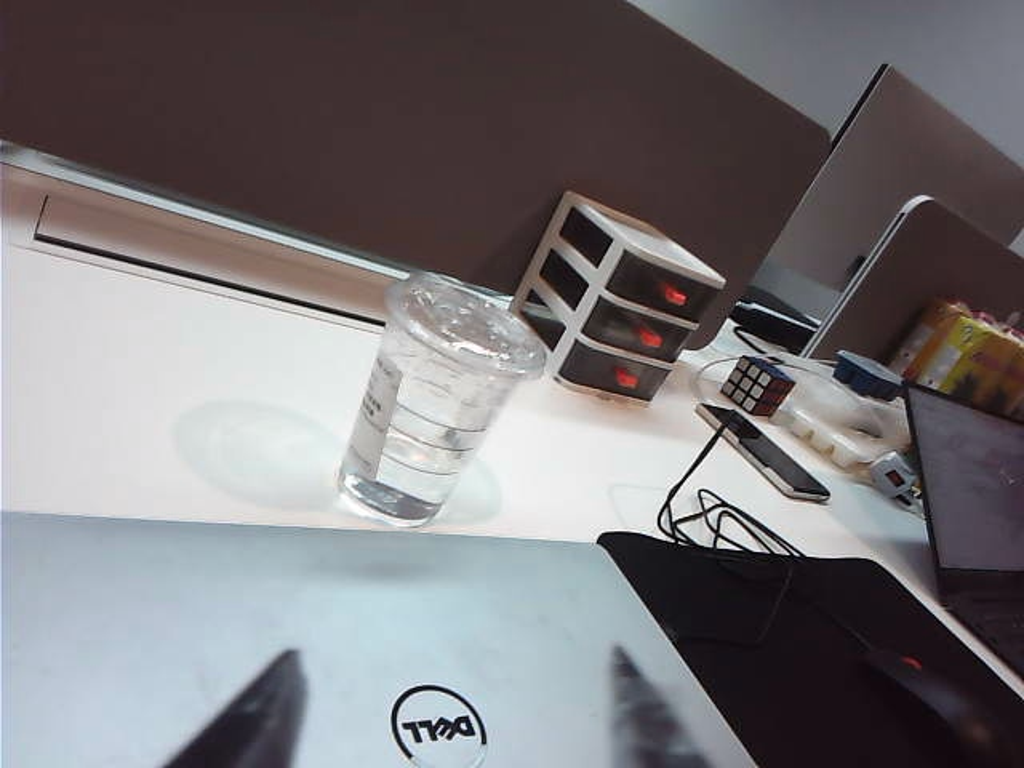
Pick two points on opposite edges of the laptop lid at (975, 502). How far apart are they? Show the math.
Physical span ≈ 19.7 cm
Edge pixels: (963, 405), (986, 589)
Span in the image = √((986 − 963)² + (589 − 405)²) = 185 px
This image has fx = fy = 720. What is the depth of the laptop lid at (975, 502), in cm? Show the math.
Distance from the camera = focal length × physical span ÷ span in the image = 720 × 19.7 ÷ 185 = 76.7 cm
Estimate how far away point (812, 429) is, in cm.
95.3
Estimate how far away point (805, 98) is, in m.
1.515
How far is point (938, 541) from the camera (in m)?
0.703
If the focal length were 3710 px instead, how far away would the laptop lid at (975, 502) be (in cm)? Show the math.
Distance from the camera = focal length × physical span ÷ span in the image = 3710 × 19.7 ÷ 185 = 395.1 cm
